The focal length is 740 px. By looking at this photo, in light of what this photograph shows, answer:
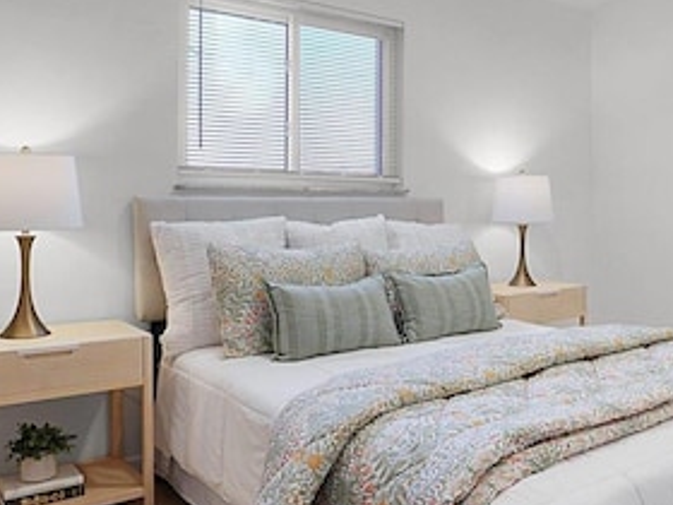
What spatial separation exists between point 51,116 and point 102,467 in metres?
1.39

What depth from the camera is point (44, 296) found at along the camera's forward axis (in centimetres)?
310

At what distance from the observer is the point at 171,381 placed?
2895 millimetres

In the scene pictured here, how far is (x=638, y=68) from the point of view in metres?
4.45

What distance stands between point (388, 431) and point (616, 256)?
3390 millimetres

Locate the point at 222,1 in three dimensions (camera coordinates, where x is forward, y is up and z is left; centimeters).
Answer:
(353, 117, 51)

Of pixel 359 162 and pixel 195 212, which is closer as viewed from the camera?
pixel 195 212

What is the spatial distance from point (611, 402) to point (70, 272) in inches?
86.6

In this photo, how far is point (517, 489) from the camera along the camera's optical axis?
144cm

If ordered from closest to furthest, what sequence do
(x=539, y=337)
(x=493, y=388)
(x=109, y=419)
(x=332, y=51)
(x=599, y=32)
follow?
(x=493, y=388) → (x=539, y=337) → (x=109, y=419) → (x=332, y=51) → (x=599, y=32)

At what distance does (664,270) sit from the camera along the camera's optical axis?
433 cm

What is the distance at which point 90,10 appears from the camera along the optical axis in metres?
3.14

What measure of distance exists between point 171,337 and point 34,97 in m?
1.07

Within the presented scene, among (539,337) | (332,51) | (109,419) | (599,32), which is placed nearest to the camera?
(539,337)

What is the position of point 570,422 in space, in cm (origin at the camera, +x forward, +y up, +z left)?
(165, -39, -54)

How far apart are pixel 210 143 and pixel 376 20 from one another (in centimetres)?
111

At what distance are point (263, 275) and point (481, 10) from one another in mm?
2390

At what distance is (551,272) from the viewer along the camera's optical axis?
4.66 metres

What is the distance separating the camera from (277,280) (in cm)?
281

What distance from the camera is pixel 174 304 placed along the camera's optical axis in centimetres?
301

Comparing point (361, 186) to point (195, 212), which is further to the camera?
point (361, 186)

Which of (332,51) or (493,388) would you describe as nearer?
(493,388)

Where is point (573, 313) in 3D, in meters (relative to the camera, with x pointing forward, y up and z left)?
(4.08, -0.35, -1.36)
